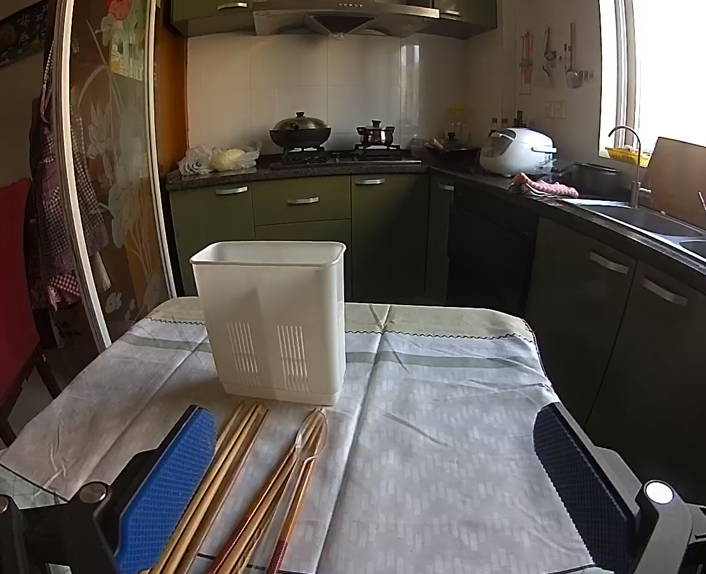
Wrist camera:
Can you tell how far pixel (136, 503) is from the camera? -> 7 cm
Which is nearer in depth, pixel (429, 77) or pixel (663, 310)? -> pixel (663, 310)
How far from the camera would you say pixel (269, 123) is? -> 214 cm
In the actual world, pixel (269, 123) is how far from pixel (663, 310)? -> 214 cm
Between pixel (490, 112) and pixel (644, 318), which is further from where the shot was taken? -> pixel (490, 112)
